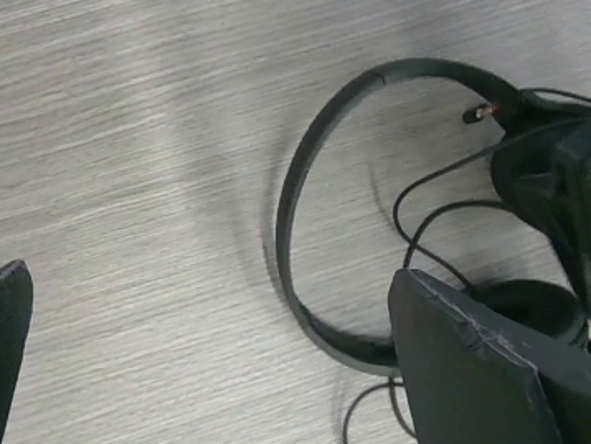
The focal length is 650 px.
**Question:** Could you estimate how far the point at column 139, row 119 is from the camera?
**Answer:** Maybe 12.7 in.

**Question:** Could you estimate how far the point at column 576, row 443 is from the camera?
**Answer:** Maybe 3.2 in.

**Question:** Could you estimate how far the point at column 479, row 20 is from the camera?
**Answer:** Maybe 14.2 in.

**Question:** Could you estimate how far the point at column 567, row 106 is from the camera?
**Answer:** Maybe 12.8 in.

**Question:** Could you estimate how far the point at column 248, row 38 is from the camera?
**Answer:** Maybe 13.1 in.

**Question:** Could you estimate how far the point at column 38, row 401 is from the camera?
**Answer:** Maybe 12.8 in.

